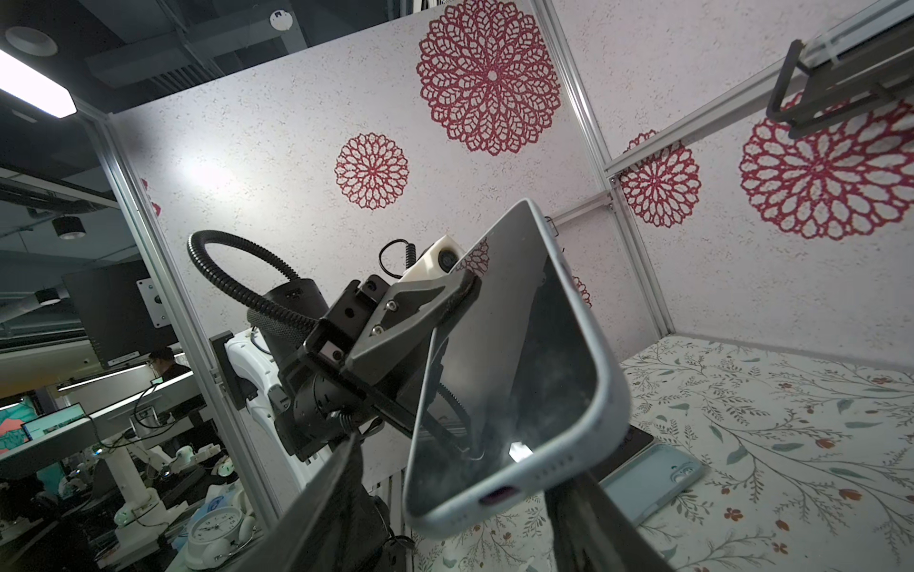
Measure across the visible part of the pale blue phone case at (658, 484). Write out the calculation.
Actual size ≈ 7.2 cm
Endpoints: (637, 457), (670, 500)
Apparent size = √((670 - 637)² + (500 - 457)²) = 54 px
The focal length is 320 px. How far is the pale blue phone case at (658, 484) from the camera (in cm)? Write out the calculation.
Depth = focal length · actual size / apparent size = 320 · 7.2 / 54 = 42.7 cm
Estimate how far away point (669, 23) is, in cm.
57.0
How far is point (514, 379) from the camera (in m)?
0.09
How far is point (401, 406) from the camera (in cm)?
18.7
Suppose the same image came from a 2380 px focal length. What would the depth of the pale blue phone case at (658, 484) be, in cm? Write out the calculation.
Depth = focal length · actual size / apparent size = 2380 · 7.2 / 54 = 317.3 cm
